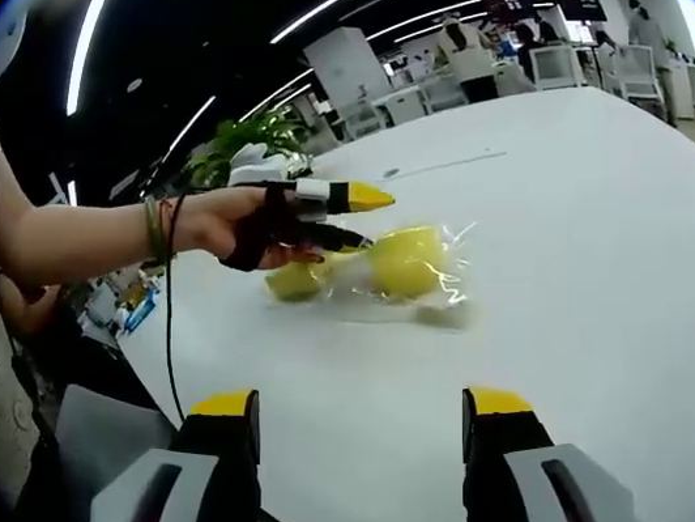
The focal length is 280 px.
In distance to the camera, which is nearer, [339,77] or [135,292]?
[135,292]

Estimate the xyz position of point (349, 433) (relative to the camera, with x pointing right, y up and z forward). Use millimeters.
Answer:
(0, -133, 183)

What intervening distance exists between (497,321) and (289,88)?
6247 mm

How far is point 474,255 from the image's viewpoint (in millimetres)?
267

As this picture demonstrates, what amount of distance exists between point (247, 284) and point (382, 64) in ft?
19.179

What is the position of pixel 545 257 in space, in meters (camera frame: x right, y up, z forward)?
(0.188, 0.006, 0.214)

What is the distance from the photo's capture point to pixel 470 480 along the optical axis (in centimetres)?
6.2

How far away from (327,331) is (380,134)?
3.257 ft

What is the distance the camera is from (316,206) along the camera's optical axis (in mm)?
280

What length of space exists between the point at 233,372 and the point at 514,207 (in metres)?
0.412

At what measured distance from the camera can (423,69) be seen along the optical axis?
453.4 cm

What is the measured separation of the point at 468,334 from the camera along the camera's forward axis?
203mm

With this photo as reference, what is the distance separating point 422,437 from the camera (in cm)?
15.5

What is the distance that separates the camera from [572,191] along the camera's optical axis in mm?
253

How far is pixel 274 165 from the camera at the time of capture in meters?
0.304

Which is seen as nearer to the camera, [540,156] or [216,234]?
[216,234]

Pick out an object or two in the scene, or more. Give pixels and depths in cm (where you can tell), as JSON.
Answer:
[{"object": "plant", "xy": [247, 139]}, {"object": "white table", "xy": [593, 263], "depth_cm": 17.4}, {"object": "bracelet", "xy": [153, 230]}]

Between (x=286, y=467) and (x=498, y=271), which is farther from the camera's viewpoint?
(x=498, y=271)
